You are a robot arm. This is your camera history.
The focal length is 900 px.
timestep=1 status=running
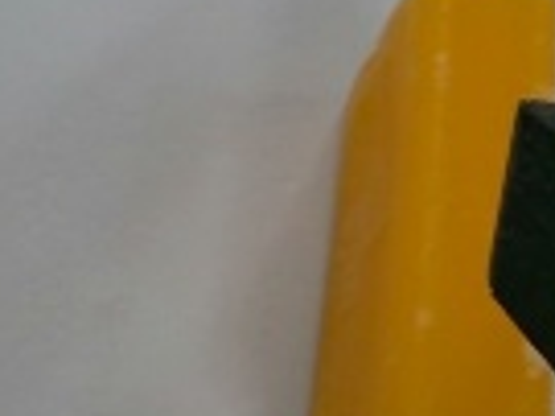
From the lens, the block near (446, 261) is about 0.168 metres away.
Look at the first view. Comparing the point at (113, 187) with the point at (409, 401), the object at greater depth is the point at (113, 187).
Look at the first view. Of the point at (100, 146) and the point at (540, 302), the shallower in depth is the point at (540, 302).
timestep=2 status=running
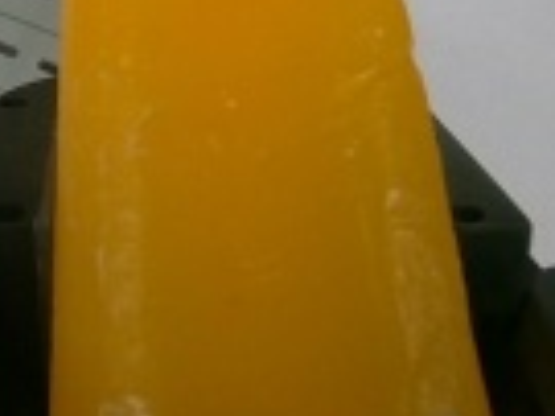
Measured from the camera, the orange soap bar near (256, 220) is 0.079 metres away.
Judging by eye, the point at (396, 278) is 0.079 metres from the camera.
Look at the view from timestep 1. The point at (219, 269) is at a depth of 0.227 metres.
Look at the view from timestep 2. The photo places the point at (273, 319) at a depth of 0.075 metres.
